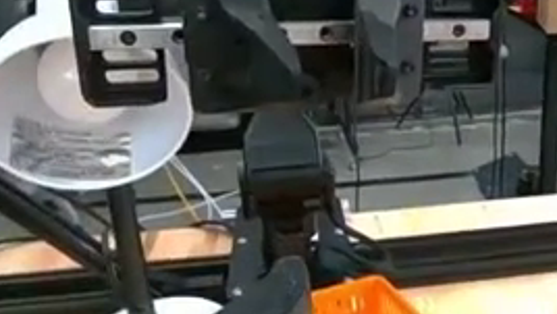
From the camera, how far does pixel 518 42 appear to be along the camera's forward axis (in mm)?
3459

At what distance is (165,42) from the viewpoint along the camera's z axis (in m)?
0.293

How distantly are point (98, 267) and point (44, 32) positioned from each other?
0.994 ft

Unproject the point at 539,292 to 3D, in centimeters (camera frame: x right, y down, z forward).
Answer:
(25.7, 13.3, 63.1)

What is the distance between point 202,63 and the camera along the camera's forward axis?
276mm

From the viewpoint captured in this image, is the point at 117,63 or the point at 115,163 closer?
the point at 117,63

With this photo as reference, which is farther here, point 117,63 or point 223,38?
point 117,63

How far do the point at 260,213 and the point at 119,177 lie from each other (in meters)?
0.180

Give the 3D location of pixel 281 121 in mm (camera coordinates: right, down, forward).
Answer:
(5, -33, 652)

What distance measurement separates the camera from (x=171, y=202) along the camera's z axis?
9.986ft

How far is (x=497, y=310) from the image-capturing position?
0.609 m

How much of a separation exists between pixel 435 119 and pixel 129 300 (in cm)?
336.6

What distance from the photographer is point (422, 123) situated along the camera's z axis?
3.765 m

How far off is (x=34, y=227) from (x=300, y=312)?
59.2 centimetres

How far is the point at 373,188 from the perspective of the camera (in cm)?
300.0

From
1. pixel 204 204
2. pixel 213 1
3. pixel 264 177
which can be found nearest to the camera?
pixel 213 1

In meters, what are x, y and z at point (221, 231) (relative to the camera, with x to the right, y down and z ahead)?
(-0.064, 0.089, 0.817)

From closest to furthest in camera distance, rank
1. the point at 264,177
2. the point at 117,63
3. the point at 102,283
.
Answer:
the point at 117,63 < the point at 264,177 < the point at 102,283

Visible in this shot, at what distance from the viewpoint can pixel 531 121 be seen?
351.7cm

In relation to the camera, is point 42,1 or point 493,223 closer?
point 42,1

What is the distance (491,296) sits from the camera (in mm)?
637

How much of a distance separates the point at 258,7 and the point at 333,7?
4.4 centimetres

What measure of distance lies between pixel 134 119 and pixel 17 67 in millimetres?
84
